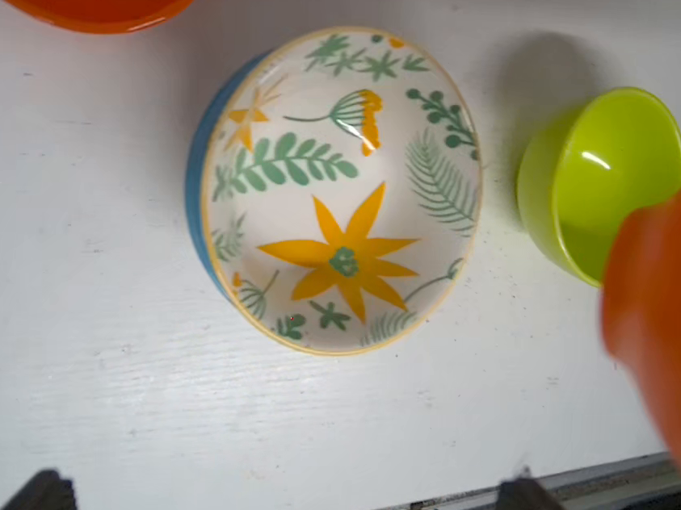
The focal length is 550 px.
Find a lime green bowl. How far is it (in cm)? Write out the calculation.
Position in the image: (604, 163)
Endpoints: (538, 245), (658, 99)
Size in the image = sqrt((658 - 538)^2 + (245 - 99)^2) = 189 px
Real size ≈ 11.0 cm
Depth = focal length * real size / size in the image = 550 * 11.0 / 189 = 32.0 cm
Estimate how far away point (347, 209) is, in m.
0.26
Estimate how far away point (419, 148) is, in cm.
24.7
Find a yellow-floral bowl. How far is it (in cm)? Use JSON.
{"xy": [335, 186], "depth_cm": 25.9}
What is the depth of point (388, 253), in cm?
25.3
